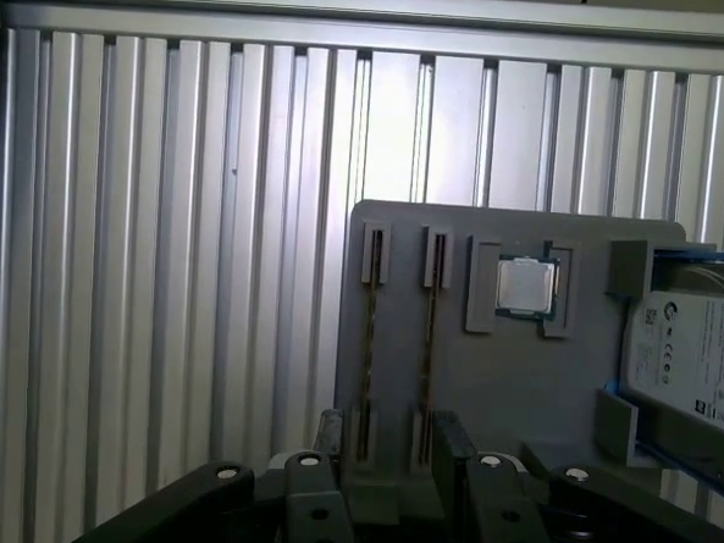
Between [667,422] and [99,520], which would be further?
[99,520]

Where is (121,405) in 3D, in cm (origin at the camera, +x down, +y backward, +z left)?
(8.6, -30.4, 15.4)

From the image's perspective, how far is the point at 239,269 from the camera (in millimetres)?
302

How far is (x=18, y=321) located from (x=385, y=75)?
0.280 meters

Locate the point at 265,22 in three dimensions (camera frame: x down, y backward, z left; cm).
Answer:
(-15.5, -29.9, 6.0)

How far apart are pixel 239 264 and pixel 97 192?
0.332 ft

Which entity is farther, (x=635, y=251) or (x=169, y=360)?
(x=169, y=360)

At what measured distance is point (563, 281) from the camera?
28.7cm

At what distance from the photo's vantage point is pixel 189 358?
0.303m

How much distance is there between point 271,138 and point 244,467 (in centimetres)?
23.5

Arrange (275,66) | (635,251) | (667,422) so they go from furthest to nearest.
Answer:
1. (275,66)
2. (635,251)
3. (667,422)

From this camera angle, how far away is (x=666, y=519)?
0.090m

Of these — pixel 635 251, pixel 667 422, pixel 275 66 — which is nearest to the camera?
pixel 667 422

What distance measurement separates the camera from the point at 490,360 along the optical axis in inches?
11.75

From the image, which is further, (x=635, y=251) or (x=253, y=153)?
(x=253, y=153)

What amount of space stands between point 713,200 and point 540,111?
0.402ft

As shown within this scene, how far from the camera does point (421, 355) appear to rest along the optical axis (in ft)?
0.978

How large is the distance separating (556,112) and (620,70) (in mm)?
49

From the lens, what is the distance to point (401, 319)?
0.297 m

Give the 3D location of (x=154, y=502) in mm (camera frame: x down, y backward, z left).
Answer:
(44, -91, 40)

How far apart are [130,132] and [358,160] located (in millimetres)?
145

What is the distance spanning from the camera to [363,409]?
29.0 cm

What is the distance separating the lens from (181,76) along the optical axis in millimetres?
299
